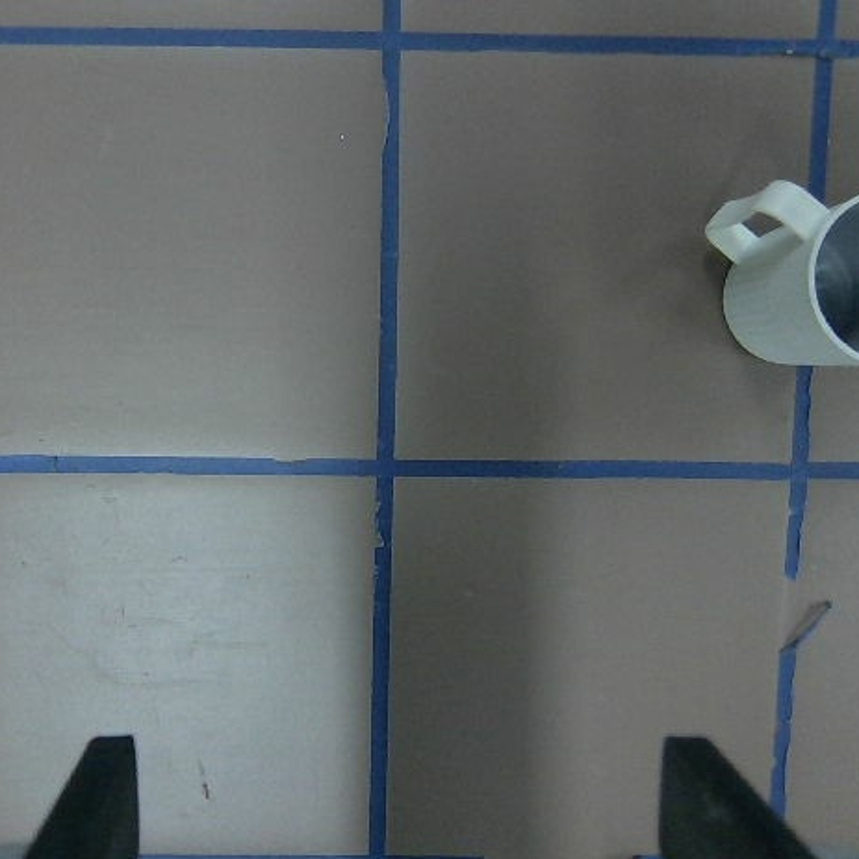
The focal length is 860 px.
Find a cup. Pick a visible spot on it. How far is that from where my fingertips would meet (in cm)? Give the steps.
Where the fingertips would meet: at (392, 757), depth ≈ 16.0 cm
Cup: at (854, 307), depth ≈ 47.9 cm
Ahead = object depth - fingertip depth = 47.9 - 16.0 = 31.9 cm
Right of the fingertips ≈ 28.3 cm
Down from the fingertips ≈ -13.7 cm
Straight-line distance = √(ahead² + right² + down²) = √(31.9² + 28.3² + (-13.7)²) = 44.8 cm
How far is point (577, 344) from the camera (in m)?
0.494
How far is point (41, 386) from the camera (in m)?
0.493
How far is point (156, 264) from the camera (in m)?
0.488
